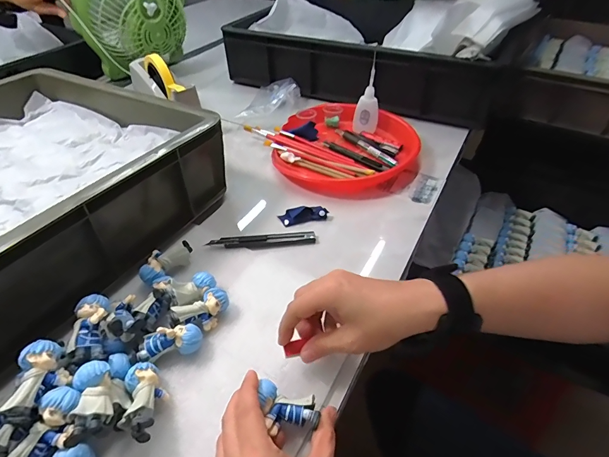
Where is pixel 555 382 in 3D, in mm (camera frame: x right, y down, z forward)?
(415, 254, 588)

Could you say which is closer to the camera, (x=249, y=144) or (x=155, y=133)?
(x=155, y=133)

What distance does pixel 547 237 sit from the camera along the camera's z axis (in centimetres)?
76.3

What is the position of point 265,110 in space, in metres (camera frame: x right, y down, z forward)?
(-0.075, -0.229, 0.691)

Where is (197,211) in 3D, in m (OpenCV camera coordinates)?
(-0.146, -0.023, 0.485)

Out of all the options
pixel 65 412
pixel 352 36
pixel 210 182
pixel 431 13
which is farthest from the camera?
pixel 352 36

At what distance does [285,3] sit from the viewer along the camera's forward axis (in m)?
0.926

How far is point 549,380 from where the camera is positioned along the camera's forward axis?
0.591 meters

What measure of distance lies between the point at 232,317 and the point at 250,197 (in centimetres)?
22.7

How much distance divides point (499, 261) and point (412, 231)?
1.118 feet

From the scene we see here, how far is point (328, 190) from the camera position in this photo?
0.543 metres

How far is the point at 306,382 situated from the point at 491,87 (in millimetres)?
643

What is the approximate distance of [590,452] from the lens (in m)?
0.548

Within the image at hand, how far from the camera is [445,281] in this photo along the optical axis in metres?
0.294

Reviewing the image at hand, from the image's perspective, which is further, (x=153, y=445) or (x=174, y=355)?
(x=174, y=355)

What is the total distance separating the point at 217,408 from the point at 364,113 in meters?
0.527

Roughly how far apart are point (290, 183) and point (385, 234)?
17.6cm

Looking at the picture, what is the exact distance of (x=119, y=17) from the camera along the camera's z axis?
0.733 m

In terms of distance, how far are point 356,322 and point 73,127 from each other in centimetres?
55.1

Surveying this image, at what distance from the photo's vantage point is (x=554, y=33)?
943 mm

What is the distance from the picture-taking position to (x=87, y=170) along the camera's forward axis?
48.5 cm

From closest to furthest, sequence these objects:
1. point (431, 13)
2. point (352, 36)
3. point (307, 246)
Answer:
point (307, 246) < point (431, 13) < point (352, 36)

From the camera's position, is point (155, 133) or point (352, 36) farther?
point (352, 36)
